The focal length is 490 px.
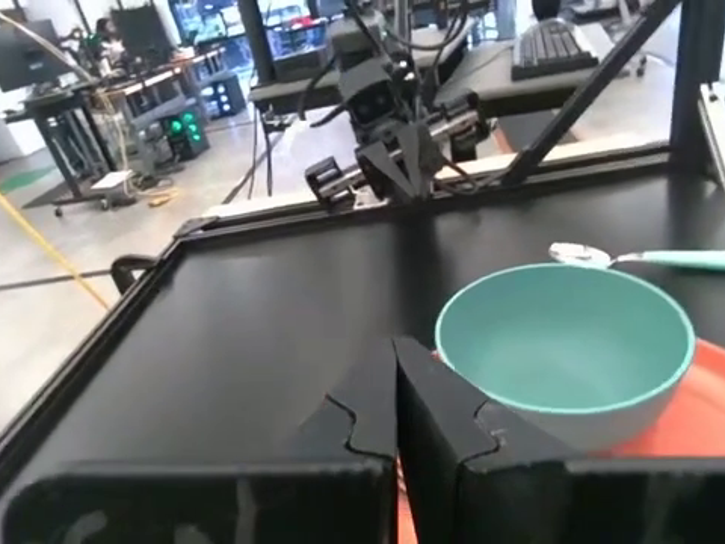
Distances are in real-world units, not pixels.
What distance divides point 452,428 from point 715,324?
0.435 metres

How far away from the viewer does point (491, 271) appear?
21.49 inches

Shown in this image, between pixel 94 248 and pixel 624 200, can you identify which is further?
pixel 94 248

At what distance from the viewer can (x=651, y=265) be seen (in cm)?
49.2

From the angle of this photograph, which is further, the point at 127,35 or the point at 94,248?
the point at 127,35

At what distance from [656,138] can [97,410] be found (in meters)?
0.835

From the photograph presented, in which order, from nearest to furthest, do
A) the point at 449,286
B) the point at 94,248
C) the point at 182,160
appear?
the point at 449,286 < the point at 94,248 < the point at 182,160

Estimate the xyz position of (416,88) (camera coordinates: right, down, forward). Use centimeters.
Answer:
(5.2, -17.8, 47.7)

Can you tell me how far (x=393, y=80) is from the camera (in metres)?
0.459

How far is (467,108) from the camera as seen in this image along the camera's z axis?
18.23 inches

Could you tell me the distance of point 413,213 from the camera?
71.6 cm

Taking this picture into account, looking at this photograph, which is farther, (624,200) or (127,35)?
(127,35)

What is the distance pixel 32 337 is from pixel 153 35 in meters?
3.219

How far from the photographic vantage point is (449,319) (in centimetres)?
35.9

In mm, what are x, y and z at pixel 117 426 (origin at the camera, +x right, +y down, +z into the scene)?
(-230, 145, 448)

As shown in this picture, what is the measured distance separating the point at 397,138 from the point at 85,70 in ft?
15.839

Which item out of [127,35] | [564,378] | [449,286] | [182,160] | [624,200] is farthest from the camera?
[182,160]

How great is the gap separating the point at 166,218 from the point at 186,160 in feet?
4.883

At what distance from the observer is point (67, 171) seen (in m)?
4.518

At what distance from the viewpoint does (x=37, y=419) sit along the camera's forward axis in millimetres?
472

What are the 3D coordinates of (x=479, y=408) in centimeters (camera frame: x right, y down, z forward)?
(1.8, 2.1, 7.5)

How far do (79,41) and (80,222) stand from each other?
1.671 meters

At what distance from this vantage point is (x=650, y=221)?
22.29 inches
